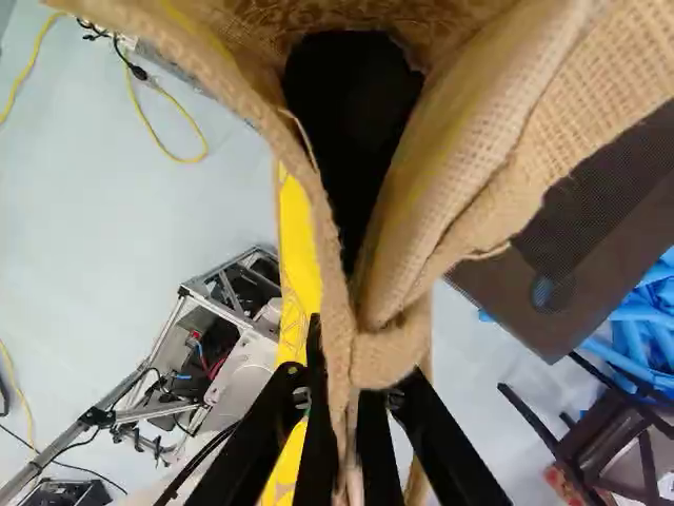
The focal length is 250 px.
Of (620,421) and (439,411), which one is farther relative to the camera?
(620,421)

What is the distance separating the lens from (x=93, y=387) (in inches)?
52.33

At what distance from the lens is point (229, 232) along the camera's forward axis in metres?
1.104

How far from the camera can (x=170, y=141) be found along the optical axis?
1.001 meters

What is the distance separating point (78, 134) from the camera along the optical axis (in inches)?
39.02

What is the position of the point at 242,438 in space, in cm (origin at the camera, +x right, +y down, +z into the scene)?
(-3.9, 6.6, 9.3)

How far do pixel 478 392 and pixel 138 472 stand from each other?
82.11 inches

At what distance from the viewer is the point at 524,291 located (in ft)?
1.559

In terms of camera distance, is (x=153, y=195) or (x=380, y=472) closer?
(x=380, y=472)

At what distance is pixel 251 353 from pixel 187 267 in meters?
0.774

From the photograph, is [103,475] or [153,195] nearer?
[153,195]

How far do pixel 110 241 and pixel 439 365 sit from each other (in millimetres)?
1662

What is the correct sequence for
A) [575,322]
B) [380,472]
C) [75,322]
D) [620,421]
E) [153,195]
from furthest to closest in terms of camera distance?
[75,322] → [153,195] → [620,421] → [575,322] → [380,472]

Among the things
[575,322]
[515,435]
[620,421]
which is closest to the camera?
[575,322]

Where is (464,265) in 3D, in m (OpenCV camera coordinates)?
(0.221, 0.005, 0.466)

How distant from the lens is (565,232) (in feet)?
1.464

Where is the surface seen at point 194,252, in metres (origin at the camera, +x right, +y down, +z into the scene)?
(-0.680, -0.045, 1.127)

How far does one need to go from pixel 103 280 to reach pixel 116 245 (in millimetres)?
202

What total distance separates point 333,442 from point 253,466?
0.029 m

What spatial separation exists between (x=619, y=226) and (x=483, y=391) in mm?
1172

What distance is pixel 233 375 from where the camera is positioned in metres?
0.595

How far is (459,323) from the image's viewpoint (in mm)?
1214

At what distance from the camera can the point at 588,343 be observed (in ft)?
3.359
